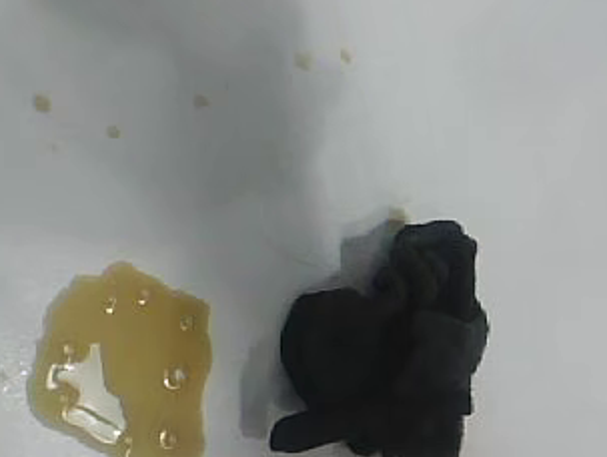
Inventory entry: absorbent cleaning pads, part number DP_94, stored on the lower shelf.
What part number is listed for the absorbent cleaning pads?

DP_94

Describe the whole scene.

A pale, smooth surface has a shiny yellowish-brown puddle with bubbles at the lower left and a bunched-up black object at the lower right. A few small yellowish-brown spots are scattered over the upper part. A soft grey shadow falls across the surface.

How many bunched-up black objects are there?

There is one bunched-up black object.

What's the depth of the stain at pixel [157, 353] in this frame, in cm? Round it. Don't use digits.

thirty-three centimetres

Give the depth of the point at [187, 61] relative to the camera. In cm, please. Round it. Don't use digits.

thirty-five centimetres

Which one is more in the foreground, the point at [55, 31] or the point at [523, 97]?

the point at [55, 31]

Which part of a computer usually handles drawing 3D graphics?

The graphics card (GPU)

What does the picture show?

It shows a brownish liquid spill and a dark crumpled item on a whitish surface.

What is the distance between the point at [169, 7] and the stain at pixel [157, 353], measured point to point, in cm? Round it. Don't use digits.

twelve centimetres

